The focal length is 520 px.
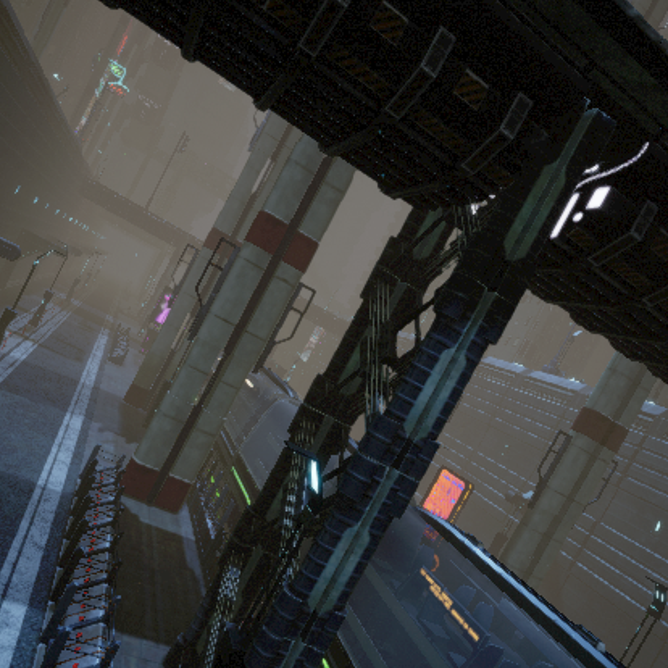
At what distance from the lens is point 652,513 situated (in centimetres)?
3151

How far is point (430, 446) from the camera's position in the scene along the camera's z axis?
791 cm

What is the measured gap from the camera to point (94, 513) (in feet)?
42.1

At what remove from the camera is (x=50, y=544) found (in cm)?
1142

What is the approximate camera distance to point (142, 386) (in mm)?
25592

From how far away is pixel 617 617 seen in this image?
1191 inches

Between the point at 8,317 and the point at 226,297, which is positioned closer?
the point at 226,297

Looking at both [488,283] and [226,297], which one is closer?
[488,283]

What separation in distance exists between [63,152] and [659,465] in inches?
1803

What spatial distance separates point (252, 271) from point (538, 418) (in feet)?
103

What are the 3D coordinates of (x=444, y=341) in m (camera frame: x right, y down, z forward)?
(1.56, 0.12, 7.78)

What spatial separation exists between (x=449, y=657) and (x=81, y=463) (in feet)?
42.2

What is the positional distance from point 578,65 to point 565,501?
19858mm

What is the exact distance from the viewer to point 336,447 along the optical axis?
33.2 feet

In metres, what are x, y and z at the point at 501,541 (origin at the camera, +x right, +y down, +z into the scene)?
(9.92, 12.66, 32.43)

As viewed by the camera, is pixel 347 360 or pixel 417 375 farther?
pixel 347 360

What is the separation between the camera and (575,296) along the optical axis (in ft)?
33.0

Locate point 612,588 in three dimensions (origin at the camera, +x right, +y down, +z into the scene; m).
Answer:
(15.52, 14.48, 30.97)

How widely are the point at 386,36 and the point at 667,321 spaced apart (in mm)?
6763

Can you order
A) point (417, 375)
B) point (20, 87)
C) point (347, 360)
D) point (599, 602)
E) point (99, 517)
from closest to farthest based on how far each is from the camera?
point (417, 375) < point (347, 360) < point (99, 517) < point (20, 87) < point (599, 602)

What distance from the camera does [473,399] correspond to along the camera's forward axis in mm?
47573

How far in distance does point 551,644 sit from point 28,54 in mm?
30151

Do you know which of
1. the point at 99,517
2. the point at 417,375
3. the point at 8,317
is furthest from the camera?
the point at 8,317
